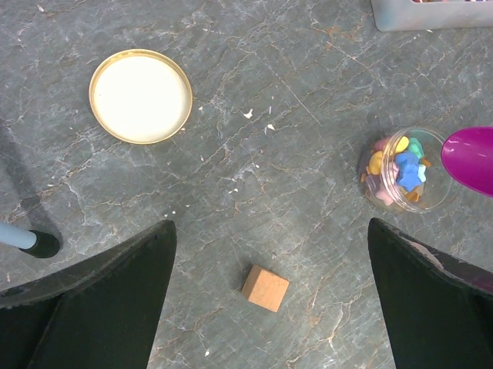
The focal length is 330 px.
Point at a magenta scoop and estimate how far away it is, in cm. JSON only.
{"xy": [486, 153], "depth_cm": 29.0}
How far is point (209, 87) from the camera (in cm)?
32.0
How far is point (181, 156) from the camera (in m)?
0.308
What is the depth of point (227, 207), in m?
0.317
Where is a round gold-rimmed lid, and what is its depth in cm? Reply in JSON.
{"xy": [175, 124], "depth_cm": 30.6}
